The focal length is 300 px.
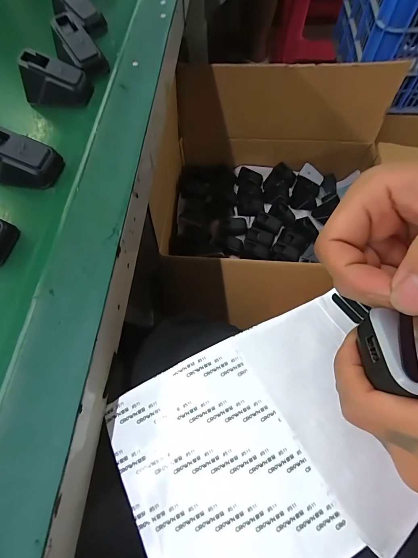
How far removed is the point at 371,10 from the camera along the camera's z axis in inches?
26.71

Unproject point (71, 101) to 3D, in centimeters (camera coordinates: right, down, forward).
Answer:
(-15.7, -20.2, 33.8)

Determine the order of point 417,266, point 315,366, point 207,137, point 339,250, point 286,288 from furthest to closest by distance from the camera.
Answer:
point 207,137, point 286,288, point 315,366, point 339,250, point 417,266

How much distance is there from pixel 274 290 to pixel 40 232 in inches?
17.55

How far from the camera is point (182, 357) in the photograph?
0.817 ft

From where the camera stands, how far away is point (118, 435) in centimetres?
23.2

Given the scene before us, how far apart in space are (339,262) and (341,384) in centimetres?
5.9

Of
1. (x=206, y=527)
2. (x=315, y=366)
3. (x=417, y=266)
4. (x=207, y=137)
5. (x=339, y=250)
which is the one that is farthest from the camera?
(x=207, y=137)

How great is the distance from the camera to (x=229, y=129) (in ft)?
2.467

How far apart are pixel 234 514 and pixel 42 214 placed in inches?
11.50

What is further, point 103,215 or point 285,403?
point 103,215

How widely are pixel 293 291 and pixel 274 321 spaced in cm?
33.9

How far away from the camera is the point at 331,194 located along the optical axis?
0.831 metres

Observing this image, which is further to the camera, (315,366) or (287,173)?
(287,173)

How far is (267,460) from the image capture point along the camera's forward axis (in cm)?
21.9

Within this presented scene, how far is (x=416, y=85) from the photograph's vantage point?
70.9 centimetres

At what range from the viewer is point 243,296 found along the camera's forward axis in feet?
2.024

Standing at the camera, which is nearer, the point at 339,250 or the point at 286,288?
the point at 339,250

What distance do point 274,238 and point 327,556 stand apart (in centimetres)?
60.6

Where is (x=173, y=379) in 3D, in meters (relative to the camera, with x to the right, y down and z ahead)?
(-0.029, 0.082, 0.241)

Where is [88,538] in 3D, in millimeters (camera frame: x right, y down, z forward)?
(-149, 320, 367)

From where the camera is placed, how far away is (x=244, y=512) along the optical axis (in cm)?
20.7

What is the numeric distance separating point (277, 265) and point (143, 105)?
0.387 m
